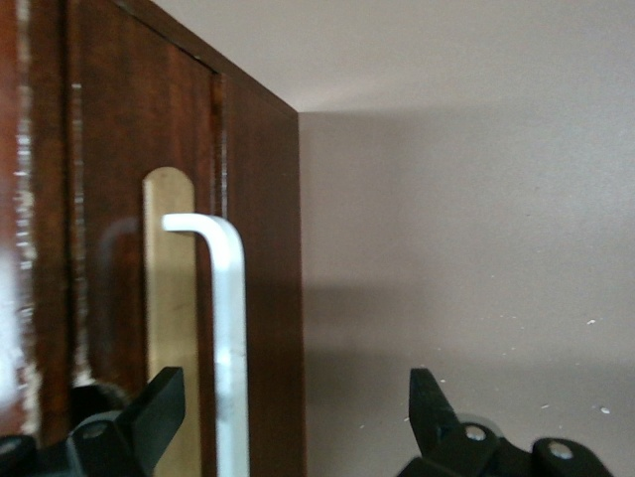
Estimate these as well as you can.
Lining up the fingers on the drawer @ (x=119, y=249) means moving them 2.5 in left and 2.4 in up.
Measured from the fingertips, the handle @ (x=227, y=327) is 1.6 in away.
